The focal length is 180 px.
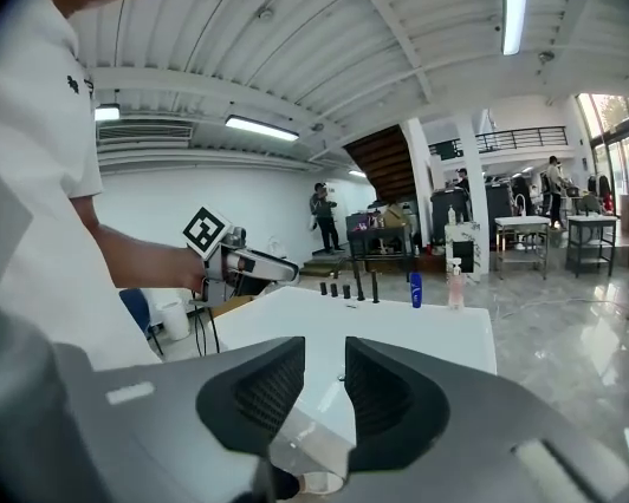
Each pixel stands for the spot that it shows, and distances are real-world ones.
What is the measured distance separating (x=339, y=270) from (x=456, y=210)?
248.7 cm

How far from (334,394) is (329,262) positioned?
11.501ft

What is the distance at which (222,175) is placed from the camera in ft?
9.869

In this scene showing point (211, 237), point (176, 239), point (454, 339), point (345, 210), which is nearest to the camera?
point (211, 237)

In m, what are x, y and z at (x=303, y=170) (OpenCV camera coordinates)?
(-0.301, -2.053, 4.313)

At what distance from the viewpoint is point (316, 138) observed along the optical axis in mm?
3342

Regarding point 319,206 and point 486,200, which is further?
point 319,206

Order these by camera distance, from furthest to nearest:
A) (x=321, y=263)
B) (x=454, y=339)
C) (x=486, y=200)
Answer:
(x=321, y=263)
(x=486, y=200)
(x=454, y=339)

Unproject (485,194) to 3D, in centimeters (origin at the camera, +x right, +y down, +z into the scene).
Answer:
(235.5, -80.9, 179.9)

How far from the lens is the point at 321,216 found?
13.765 feet

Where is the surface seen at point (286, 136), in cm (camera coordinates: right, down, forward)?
(-45.1, -178.5, 249.4)

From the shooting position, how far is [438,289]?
78.50 inches

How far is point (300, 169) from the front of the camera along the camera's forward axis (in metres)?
4.202

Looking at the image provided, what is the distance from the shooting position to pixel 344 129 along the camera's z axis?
3.014 metres

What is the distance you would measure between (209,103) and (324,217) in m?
3.157

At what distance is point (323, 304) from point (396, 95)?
3.135 metres

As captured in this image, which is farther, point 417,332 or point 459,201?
point 459,201

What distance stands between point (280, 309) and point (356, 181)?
600.3 cm

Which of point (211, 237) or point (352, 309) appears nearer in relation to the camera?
point (211, 237)

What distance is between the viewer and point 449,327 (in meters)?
0.621

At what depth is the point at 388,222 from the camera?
2.917 metres

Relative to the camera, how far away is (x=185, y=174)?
2539mm

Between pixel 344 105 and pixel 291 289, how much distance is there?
2839 mm
